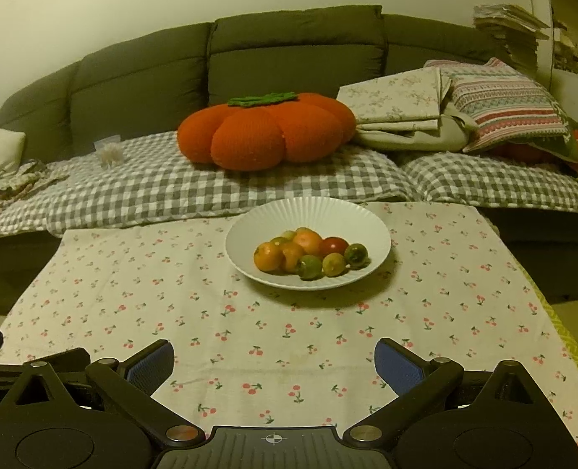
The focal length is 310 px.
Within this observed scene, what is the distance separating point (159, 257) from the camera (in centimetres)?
44.7

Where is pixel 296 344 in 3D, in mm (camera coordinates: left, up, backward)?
(-9, -110, -300)

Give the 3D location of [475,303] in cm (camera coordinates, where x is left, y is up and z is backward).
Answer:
(-22.4, -7.7, -32.0)

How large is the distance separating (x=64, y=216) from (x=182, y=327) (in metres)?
0.435

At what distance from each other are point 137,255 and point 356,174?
401 mm

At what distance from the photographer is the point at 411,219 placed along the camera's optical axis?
0.476 meters

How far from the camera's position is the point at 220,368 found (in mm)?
277

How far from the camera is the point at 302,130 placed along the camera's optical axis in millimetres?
512

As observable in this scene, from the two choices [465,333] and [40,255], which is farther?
[40,255]

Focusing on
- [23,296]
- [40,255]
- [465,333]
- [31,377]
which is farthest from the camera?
[40,255]

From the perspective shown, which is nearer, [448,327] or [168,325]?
[448,327]

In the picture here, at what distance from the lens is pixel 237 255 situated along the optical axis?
14.88 inches

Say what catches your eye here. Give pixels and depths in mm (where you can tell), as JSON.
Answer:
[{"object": "bowl", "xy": [308, 212], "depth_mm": 473}, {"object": "fruits", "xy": [310, 254]}]

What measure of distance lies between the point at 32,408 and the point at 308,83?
1.009 m

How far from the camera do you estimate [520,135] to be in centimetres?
52.4

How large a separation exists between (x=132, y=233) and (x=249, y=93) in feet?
2.094

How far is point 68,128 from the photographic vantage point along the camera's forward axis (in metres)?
0.971

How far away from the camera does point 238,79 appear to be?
933mm
